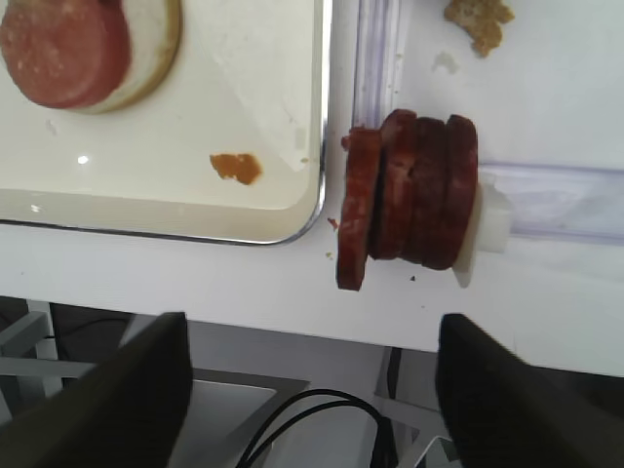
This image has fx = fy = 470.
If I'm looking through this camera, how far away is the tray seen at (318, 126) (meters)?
Depth: 0.22 meters.
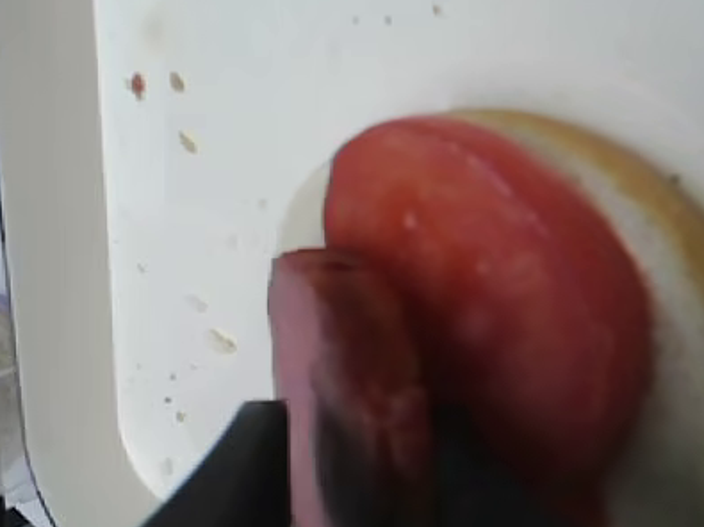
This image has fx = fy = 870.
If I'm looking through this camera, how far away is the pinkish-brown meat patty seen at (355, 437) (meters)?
Depth: 0.11 meters.
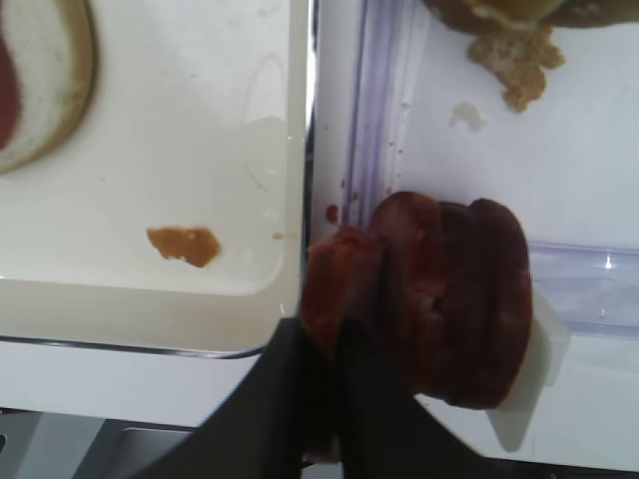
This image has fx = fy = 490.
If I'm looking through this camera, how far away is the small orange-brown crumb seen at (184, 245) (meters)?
Depth: 0.18 meters.
